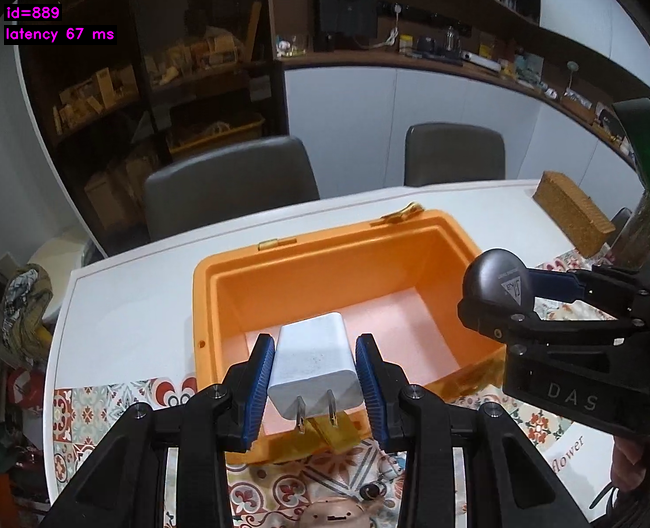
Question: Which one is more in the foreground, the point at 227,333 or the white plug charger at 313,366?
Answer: The white plug charger at 313,366.

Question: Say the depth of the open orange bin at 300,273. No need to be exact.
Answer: 29 cm.

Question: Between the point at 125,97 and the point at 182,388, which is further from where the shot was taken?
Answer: The point at 125,97.

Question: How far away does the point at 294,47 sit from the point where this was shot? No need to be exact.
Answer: 72 cm.

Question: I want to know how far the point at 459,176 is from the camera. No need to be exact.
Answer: 63 cm.

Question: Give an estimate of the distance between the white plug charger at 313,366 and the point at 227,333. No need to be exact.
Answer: 17 cm.

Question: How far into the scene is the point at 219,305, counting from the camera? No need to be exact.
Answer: 25 cm.

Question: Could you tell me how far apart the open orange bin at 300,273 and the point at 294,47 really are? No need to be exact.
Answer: 88 cm.

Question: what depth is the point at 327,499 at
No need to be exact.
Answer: 21 cm.

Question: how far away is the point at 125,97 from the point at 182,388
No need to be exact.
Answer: 89 cm.

